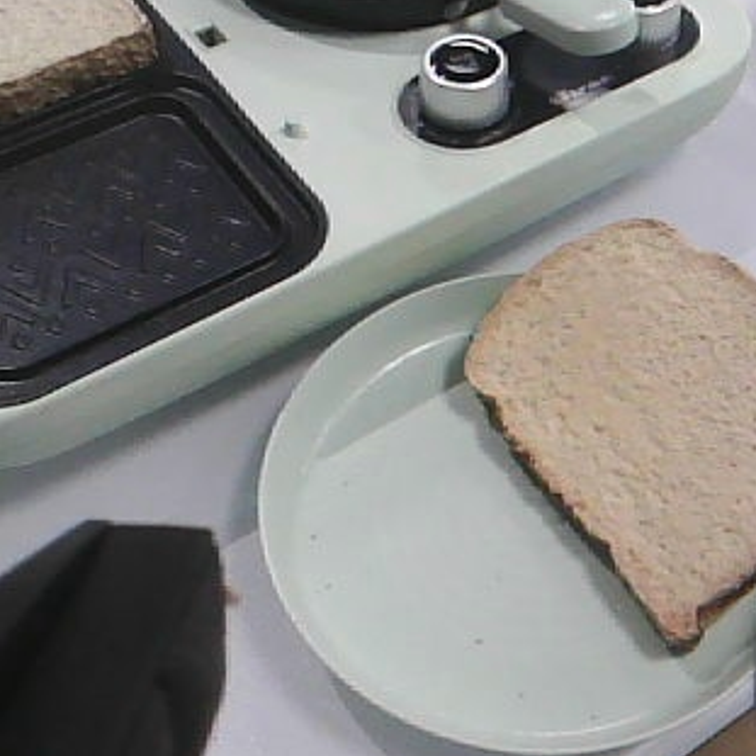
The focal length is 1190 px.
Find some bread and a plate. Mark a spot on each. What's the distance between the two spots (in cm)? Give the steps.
Bread: at (657, 392), depth ≈ 40.6 cm
Plate: at (431, 574), depth ≈ 39.2 cm
Offset in the image plane ≈ 9.7 cm
Depth offset = 40.6 - 39.2 = 1.4 cm
Total distance = √(offset in the image plane² + depth offset²) = √(9.7² + 1.4²) = 9.8 cm
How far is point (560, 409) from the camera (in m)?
0.412
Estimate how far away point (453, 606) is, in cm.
38.5
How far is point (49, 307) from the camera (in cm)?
39.5
